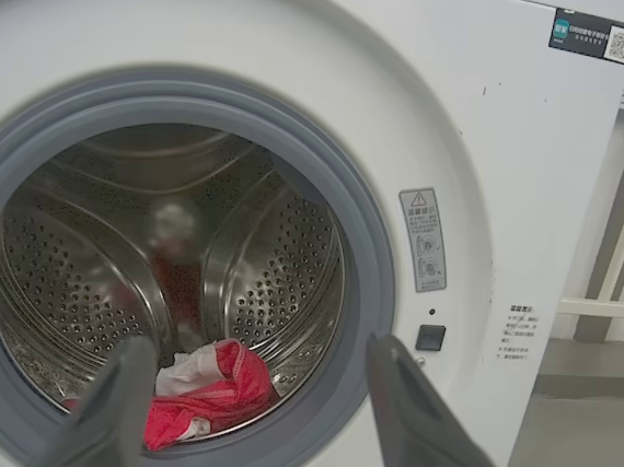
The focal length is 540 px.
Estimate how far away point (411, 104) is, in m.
0.378
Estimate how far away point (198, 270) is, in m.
0.779
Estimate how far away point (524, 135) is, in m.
0.380
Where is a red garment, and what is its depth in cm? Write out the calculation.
Pixel: (230, 400)
Opposite edges: (157, 450), (260, 358)
Size in pixels = sqrt((260 - 157)**2 + (450 - 358)**2) = 138 px
True size ~ 13.5 cm
Distance from the camera = focal length * true size / size in pixels = 540 * 13.5 / 138 = 52.8 cm
